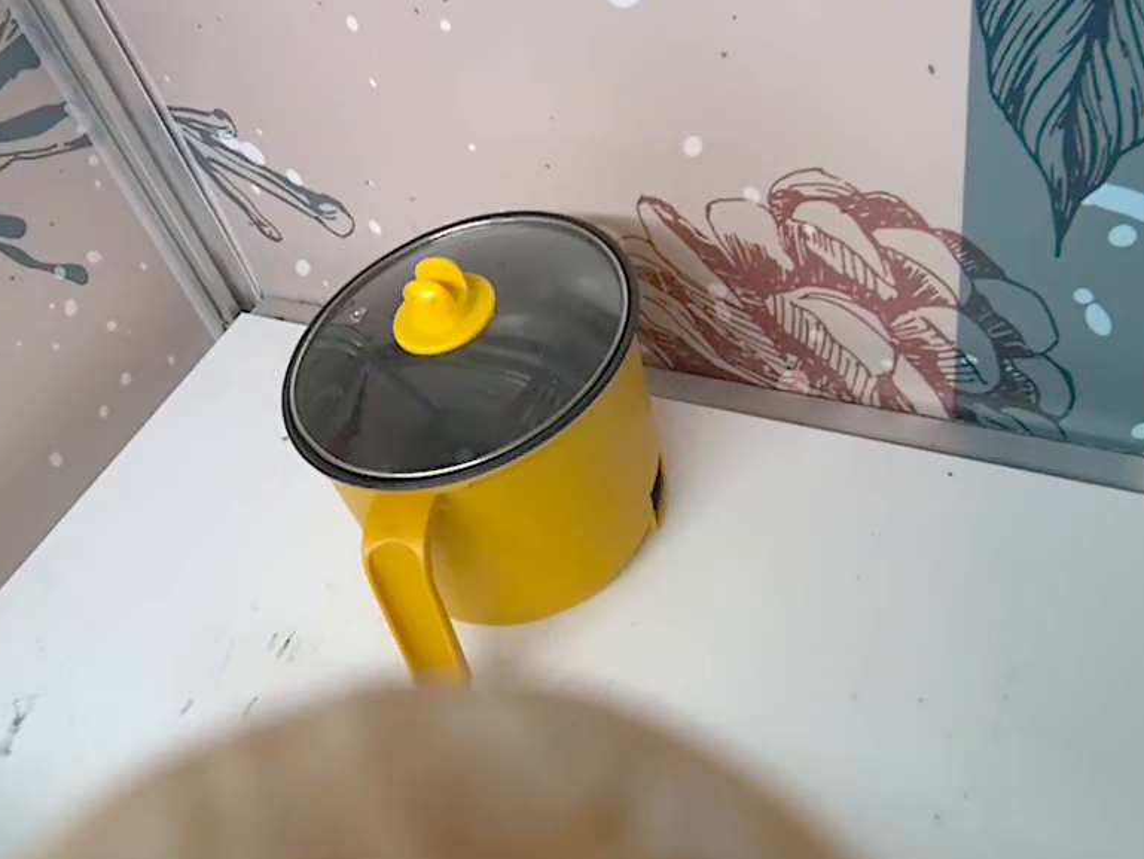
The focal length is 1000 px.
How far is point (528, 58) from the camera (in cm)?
52.1
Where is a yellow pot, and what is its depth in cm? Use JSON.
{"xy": [470, 410], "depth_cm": 42.8}
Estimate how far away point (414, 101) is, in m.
0.586
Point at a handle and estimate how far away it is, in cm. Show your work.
Position in the image: (402, 578)
Edges: (394, 493), (427, 683)
Apparent size = √((427 - 394)² + (683 - 493)²) = 193 px
Real size ≈ 8.7 cm
Distance from the camera = focal length × real size / apparent size = 1000 × 8.7 / 193 = 45.1 cm
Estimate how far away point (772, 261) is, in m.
0.525
